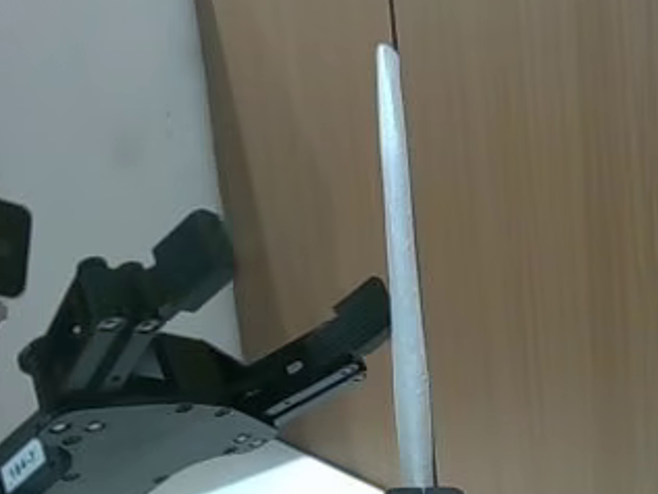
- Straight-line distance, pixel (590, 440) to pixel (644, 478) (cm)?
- About 4.6 centimetres apart.
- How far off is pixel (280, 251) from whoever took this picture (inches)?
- About 35.6 inches from the camera.
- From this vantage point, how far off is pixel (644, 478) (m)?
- That's 0.514 metres.
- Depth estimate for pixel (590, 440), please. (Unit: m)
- I'd estimate 0.548 metres.
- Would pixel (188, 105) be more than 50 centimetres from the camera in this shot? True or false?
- True
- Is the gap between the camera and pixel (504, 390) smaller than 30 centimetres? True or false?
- False
